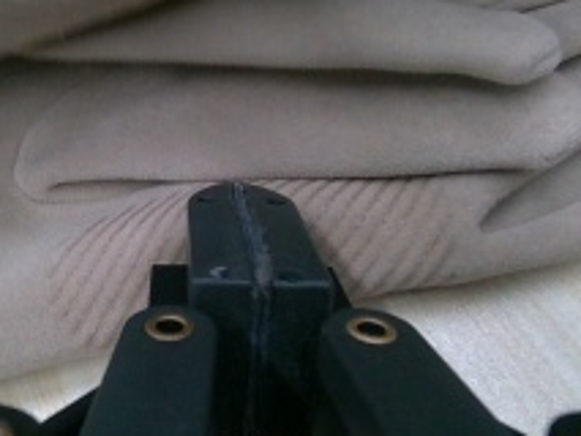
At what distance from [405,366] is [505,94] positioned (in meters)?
0.063

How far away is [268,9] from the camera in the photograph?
100mm

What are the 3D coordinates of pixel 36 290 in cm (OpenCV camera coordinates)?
(-4.1, 1.2, 9.1)

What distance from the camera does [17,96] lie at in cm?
11.1

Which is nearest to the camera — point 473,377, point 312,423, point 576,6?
point 312,423

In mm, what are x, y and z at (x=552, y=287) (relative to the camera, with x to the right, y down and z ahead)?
(41, 11, 104)

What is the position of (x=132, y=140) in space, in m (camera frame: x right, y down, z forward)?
(-0.029, -0.014, 0.104)

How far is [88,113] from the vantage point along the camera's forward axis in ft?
0.354

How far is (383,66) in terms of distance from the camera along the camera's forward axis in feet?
0.332

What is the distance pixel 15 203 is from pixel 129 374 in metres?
0.056

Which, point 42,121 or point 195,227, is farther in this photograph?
point 42,121

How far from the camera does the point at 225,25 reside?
99mm

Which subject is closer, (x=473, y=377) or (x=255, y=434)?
(x=255, y=434)

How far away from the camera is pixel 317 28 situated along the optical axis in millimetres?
101

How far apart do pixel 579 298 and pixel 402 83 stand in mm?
47

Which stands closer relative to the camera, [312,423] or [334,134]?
[312,423]

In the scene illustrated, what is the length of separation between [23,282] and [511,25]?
91 millimetres

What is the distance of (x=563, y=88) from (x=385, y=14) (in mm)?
33

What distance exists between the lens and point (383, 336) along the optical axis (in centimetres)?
7.0

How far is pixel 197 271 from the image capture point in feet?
0.246

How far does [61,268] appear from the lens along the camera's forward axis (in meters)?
0.092

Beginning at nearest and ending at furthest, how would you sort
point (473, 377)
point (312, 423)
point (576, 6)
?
point (312, 423) → point (473, 377) → point (576, 6)

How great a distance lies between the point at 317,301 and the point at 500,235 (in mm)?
43
